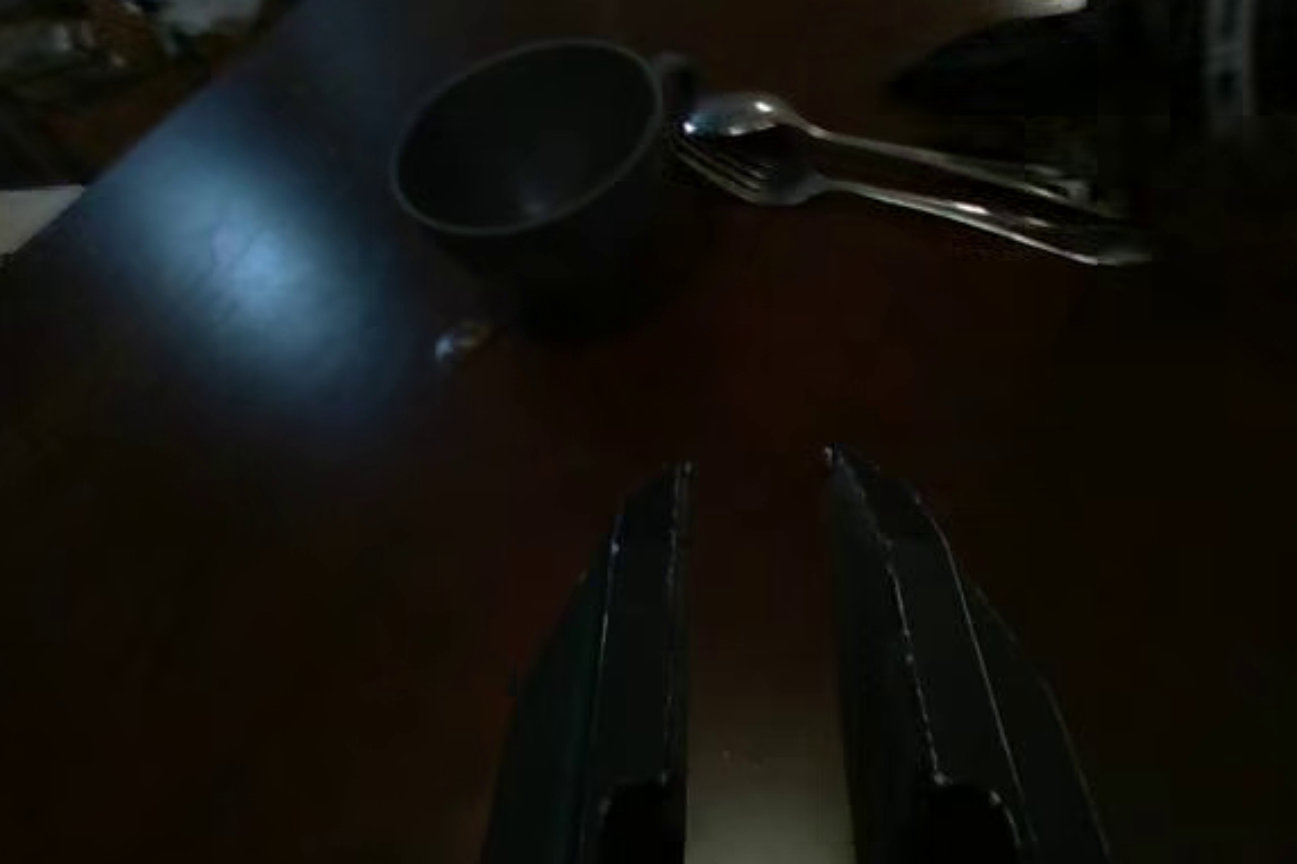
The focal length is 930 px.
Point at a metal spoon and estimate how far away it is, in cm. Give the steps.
Location: (781, 178)
Endpoints: (683, 160), (1147, 244)
Size in the image = sqrt((1147 - 683)**2 + (244 - 160)**2) = 472 px
Actual size ~ 16.6 cm
Depth = focal length * actual size / size in the image = 930 * 16.6 / 472 = 32.7 cm
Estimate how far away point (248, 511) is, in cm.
30.7
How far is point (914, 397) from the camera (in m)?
0.276
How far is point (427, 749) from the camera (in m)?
0.243
